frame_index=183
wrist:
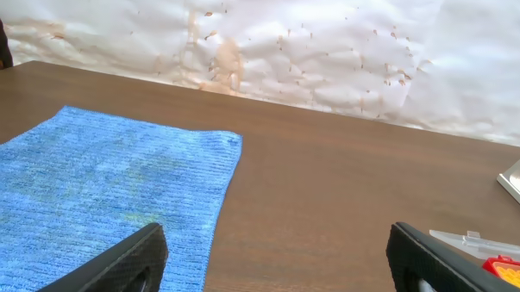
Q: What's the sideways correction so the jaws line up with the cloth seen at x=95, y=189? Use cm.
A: Approximately 21.7cm left.
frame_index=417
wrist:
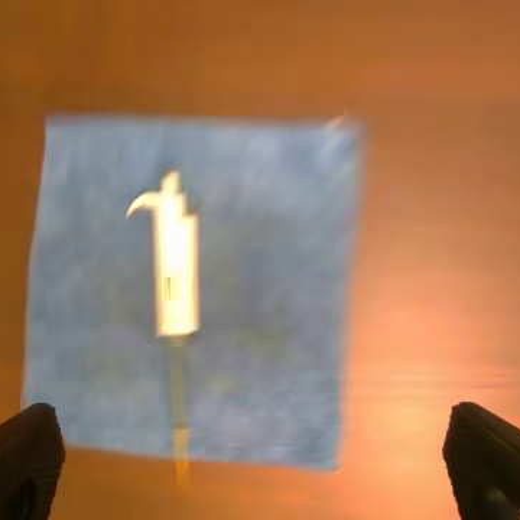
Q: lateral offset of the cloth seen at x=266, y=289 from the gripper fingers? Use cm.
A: About 0.3cm right, I think.
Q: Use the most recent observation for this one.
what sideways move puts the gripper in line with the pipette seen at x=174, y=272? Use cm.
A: I'd say 8.0cm left.
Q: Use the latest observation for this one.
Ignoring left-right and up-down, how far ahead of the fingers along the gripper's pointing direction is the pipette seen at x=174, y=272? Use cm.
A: The pipette seen at x=174, y=272: 29.8cm.
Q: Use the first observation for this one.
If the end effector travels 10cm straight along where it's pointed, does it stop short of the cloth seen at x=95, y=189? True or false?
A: true
